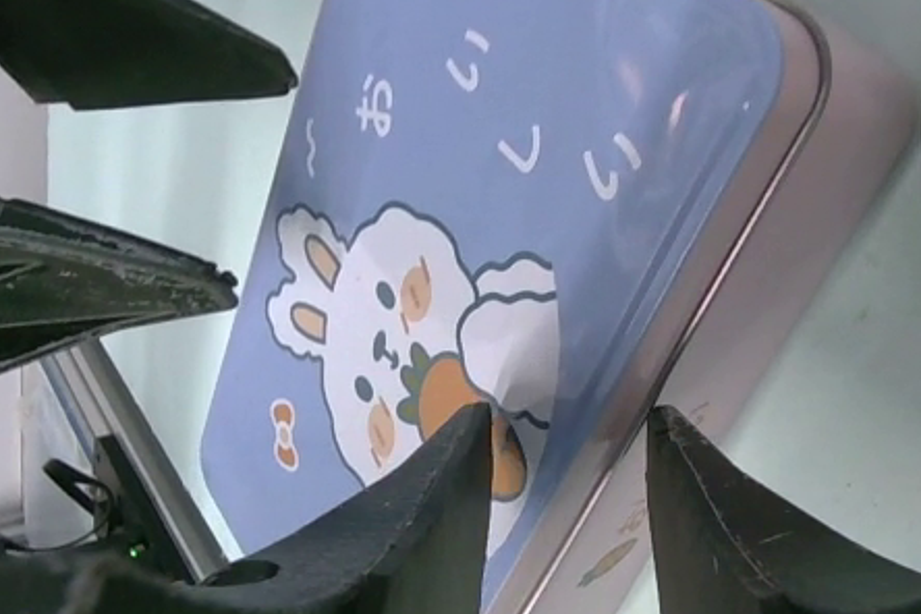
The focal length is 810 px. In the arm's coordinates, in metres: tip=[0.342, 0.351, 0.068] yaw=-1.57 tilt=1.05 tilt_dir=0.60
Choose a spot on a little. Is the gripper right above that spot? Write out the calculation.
Little: pixel (573, 426)
Going straight down, the gripper lands at: (566, 423)
Error right in the image ≈ 0.009 m
Error up in the image ≈ 0.002 m
Image right, in the arm's axes = (cos(yaw), sin(yaw)) = (cos(-1.57), sin(-1.57)) = (0.001, -1.000)
Image up, in the arm's axes = (-sin(yaw), cos(yaw)) = (1.000, 0.001)
Move = error right × image right + error up × image up = 0.009 × (0.001, -1.000) + 0.002 × (1.000, 0.001) = (0.002, -0.009) m
Goal = tip + move = (0.342, 0.351) + (0.002, -0.009) = (0.344, 0.342) m
Distance to move = √(0.002² + (-0.009)²) = 0.009 m
Lined up (within 0.02 m)? 0.009 < 0.02, so yes
